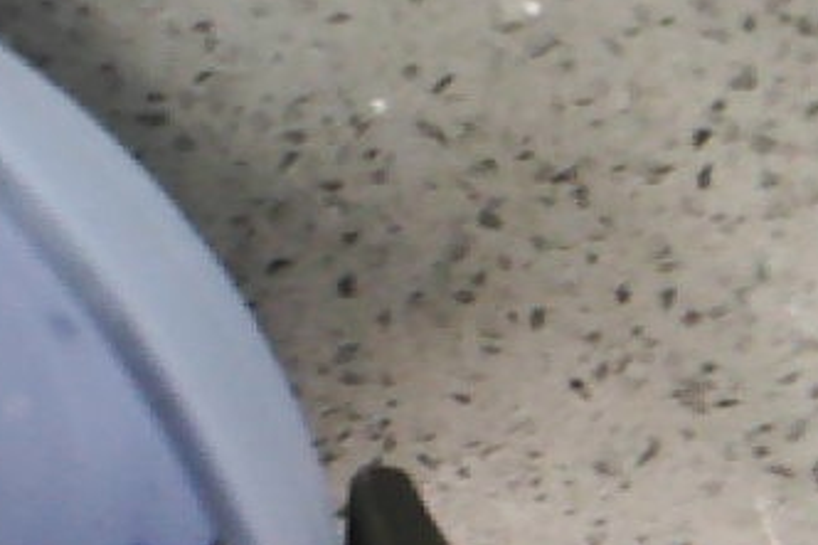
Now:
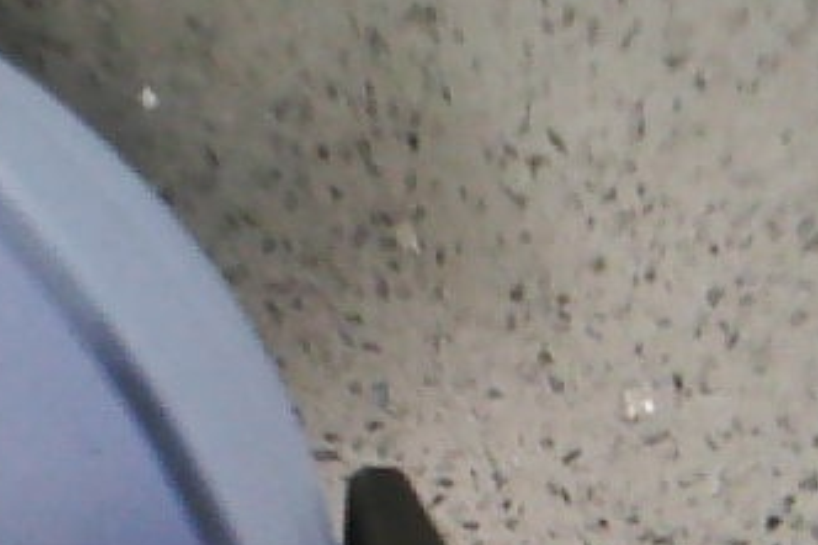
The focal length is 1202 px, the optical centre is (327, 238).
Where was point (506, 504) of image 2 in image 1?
[367, 151]
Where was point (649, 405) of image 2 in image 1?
[530, 4]
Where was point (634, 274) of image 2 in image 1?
out of view
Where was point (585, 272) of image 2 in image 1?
out of view
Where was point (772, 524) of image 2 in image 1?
[698, 136]
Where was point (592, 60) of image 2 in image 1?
out of view
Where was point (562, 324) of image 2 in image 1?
out of view
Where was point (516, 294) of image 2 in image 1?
out of view
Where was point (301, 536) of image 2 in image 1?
on the gripper
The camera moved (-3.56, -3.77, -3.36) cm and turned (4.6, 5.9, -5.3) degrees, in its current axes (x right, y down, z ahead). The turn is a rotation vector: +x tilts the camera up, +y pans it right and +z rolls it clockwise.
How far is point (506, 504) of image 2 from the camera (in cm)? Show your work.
Match in image 1: (367, 151)
Lens distortion: small
Without the rotation = (367, 151) rotated by (-4.6, -5.9, 5.3) degrees = (247, 246)
Shift in x = 247 - 506 = -259 px
Pixels from centre = 247 - 327 = -80 px
Depth = (focal length * move right - pixels from centre * move ahead) / shift = (1202 * (-3.56) - (-80) * (-3.36)) / (-259) = (-4279.12 - 268.8) / (-259) = -4547.92 / (-259) = 17.6 cm
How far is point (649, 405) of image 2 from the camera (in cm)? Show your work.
Match in image 1: (530, 4)
Lens distortion: small
Without the rotation = (530, 4) rotated by (-4.6, -5.9, 5.3) degrees = (419, 119)
Shift in y = 119 - 405 = -286 px
Pixels from centre = 119 - 238 = -119 px
Depth = (focal length * move down - pixels from centre * move ahead) / shift = (1202 * (-3.77) - (-119) * (-3.36)) / (-286) = (-4531.54 - 399.84) / (-286) = -4931.38 / (-286) = 17.2 cm
